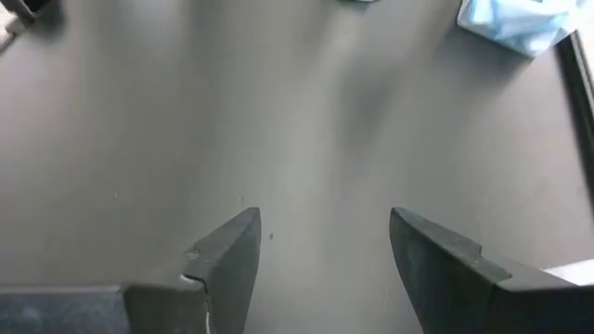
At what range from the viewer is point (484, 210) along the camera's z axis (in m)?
0.344

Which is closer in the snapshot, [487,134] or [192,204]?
[192,204]

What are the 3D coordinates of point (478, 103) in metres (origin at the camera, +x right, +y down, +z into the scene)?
(0.254, -0.091, 0.417)

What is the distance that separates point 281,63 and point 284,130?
0.325ft

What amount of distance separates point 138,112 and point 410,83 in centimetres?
34.0

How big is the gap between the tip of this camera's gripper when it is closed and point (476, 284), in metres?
0.055

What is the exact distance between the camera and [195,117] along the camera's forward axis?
323 mm

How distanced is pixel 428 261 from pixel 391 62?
392mm

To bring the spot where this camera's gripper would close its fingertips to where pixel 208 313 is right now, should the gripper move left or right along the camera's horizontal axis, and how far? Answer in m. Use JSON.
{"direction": "left", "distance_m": 0.028}

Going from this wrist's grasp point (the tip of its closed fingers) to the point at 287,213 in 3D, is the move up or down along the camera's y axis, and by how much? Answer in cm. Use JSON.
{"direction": "down", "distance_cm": 2.6}

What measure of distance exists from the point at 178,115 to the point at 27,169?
140 mm

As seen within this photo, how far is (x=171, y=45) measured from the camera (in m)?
0.357

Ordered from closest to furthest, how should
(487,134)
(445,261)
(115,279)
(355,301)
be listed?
1. (445,261)
2. (115,279)
3. (355,301)
4. (487,134)

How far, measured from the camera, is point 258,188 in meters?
0.303

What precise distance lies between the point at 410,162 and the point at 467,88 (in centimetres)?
17.1

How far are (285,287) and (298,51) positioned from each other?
289mm

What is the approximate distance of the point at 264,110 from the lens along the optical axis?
34.4 cm

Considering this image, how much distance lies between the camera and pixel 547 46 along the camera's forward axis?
456 mm

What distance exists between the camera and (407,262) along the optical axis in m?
0.091

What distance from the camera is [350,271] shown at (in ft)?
0.936

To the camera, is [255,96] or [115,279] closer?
[115,279]

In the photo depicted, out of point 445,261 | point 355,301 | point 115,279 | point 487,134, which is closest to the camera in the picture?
point 445,261

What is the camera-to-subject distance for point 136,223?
0.267 meters

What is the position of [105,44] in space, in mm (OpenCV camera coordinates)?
(-220, -143, 340)

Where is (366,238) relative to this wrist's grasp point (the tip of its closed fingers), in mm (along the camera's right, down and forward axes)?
(59, 52, 193)

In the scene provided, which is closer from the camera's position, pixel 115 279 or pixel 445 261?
pixel 445 261

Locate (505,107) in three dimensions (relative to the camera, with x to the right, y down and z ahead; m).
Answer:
(0.298, -0.088, 0.425)
